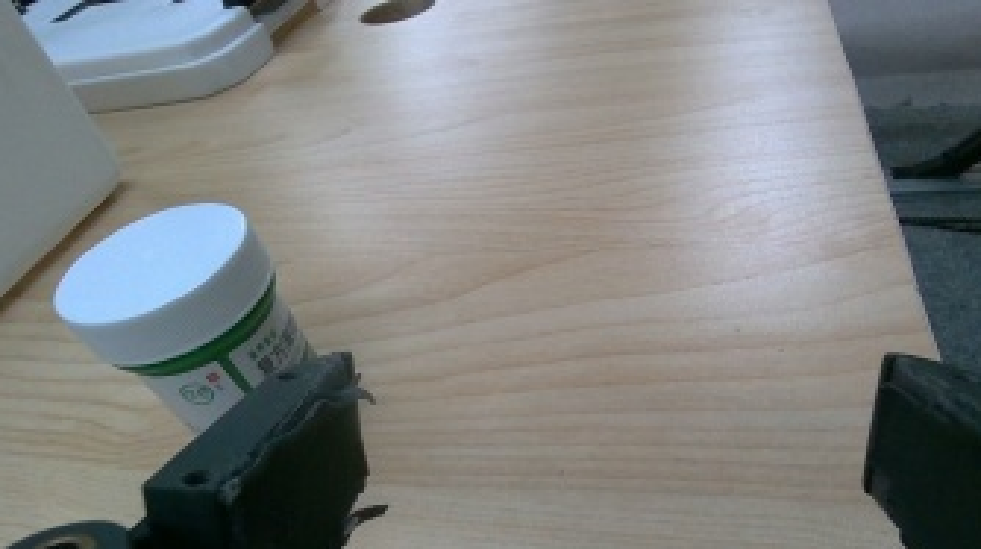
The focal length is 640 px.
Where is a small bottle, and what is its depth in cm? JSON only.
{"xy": [168, 300], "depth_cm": 12.0}
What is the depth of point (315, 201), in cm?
24.7
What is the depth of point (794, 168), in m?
0.208
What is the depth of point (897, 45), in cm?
146.5
